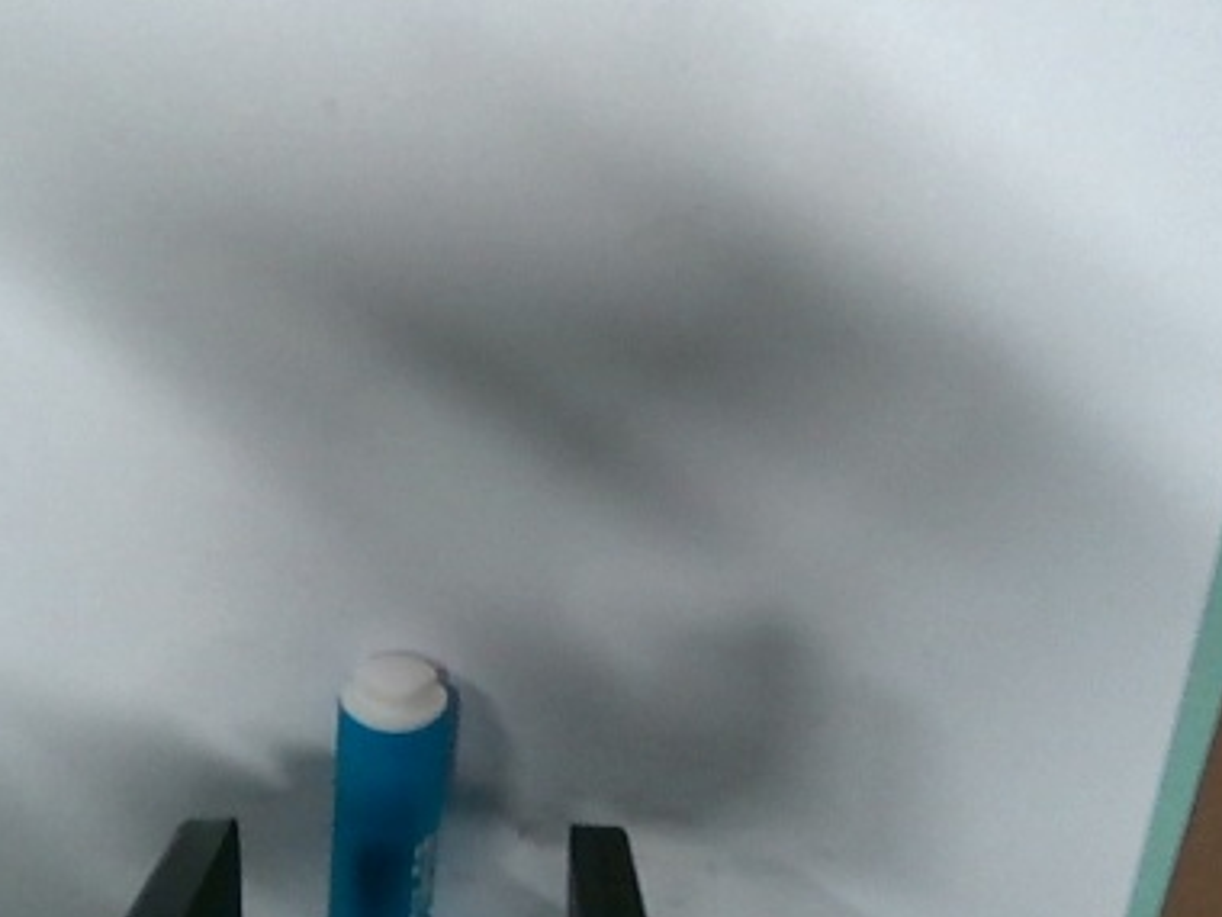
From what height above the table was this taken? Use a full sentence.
The lens's height over the table is 168mm.

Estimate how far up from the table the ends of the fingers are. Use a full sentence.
The fingertips are 27mm off the table.

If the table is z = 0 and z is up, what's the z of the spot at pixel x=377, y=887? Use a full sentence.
Measured up from the table, the spot at pixel x=377, y=887 is at 18mm.

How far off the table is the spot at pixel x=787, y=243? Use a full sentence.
The spot at pixel x=787, y=243 is 0mm above the table.

